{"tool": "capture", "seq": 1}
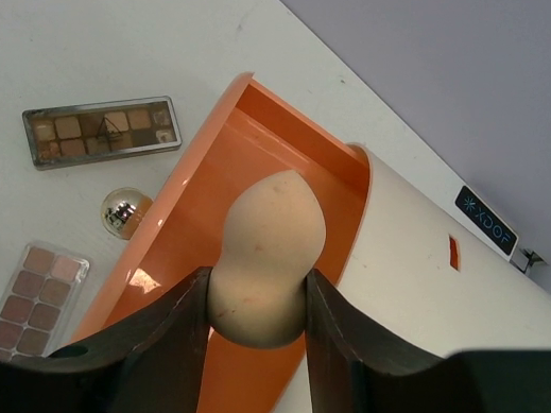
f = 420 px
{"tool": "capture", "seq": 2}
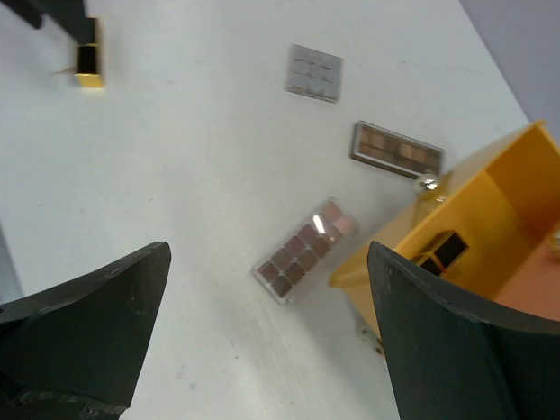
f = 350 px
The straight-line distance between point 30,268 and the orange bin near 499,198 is 46.6 cm.
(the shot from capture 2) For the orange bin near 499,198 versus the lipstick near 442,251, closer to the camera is the lipstick.
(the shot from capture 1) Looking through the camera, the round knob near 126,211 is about 17.7 cm away.
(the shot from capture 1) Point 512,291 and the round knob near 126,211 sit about 19.7 cm from each other.
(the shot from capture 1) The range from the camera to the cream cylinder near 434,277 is 18.6 cm.
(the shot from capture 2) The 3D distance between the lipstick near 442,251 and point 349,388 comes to 18.2 cm.
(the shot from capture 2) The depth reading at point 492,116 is 52.2 cm.
